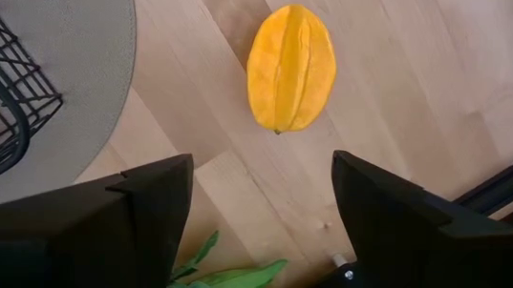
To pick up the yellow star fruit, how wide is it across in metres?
I'd put it at 0.072 m.
